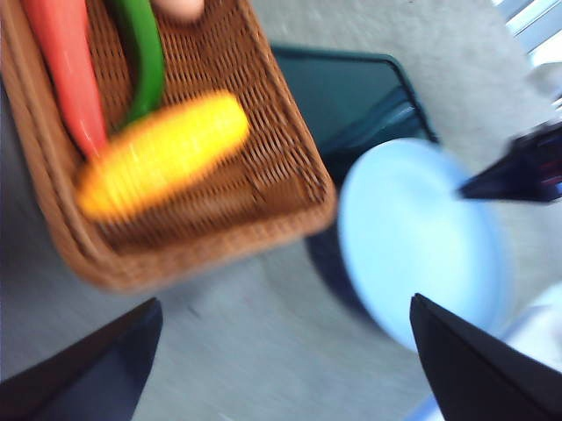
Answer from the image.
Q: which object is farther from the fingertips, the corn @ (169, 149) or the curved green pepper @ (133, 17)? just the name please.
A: the curved green pepper
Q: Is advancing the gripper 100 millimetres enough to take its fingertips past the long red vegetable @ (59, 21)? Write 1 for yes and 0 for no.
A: 0
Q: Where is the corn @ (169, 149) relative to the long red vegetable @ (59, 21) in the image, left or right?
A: right
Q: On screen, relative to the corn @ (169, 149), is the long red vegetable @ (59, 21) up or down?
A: up
